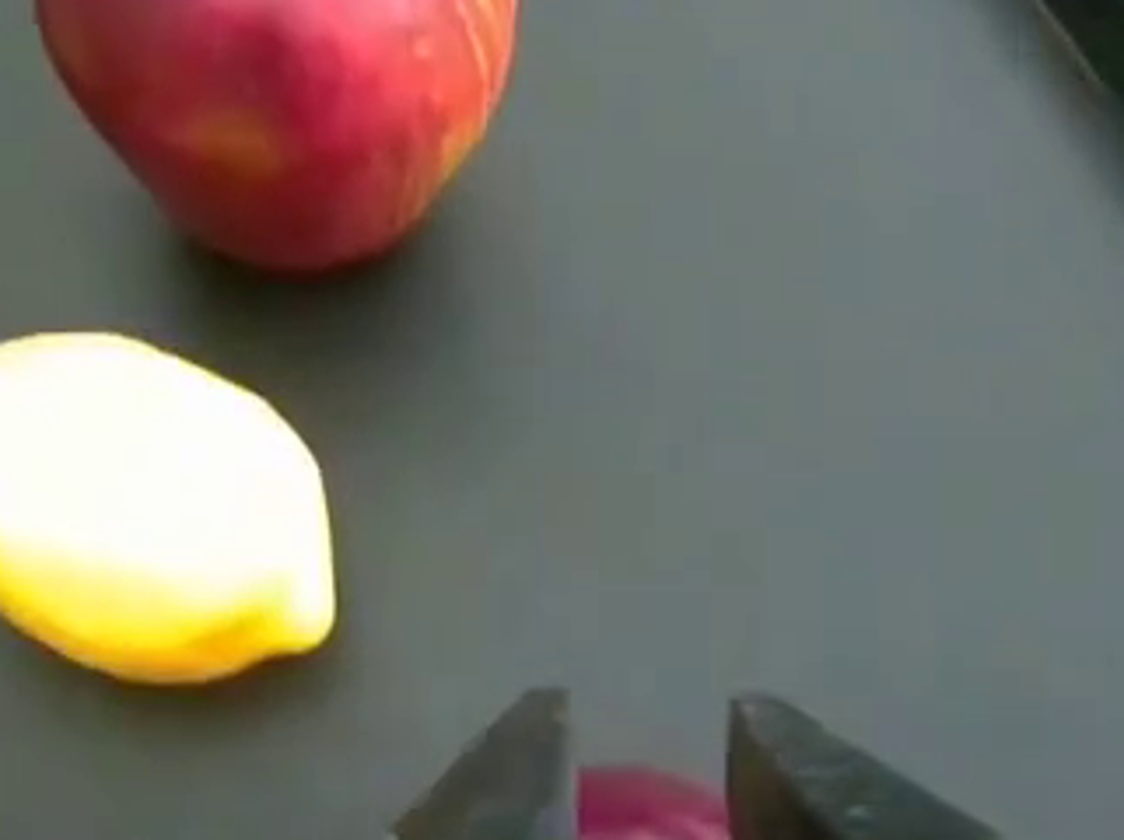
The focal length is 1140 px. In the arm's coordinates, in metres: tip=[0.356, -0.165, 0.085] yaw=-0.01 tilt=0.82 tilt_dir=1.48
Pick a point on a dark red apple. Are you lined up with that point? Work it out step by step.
Dark red apple: pixel (274, 40)
Going straight down, the gripper lands at: (632, 787)
Gap right in the image ≈ -0.049 m
Gap up in the image ≈ 0.104 m
Image right, in the arm's axes = (cos(yaw), sin(yaw)) = (cos(-0.01), sin(-0.01)) = (1.000, -0.010)
Image up, in the arm's axes = (-sin(yaw), cos(yaw)) = (0.010, 1.000)
Move = gap right · image right + gap up · image up = -0.049 · (1.000, -0.010) + 0.104 · (0.010, 1.000) = (-0.048, 0.104) m
New position = tip + move = (0.356, -0.165) + (-0.048, 0.104) = (0.308, -0.061) m
Distance to move = √((-0.048)² + 0.104²) = 0.115 m
Lined up (within 0.02 m)? 0.115 ≥ 0.02, so no
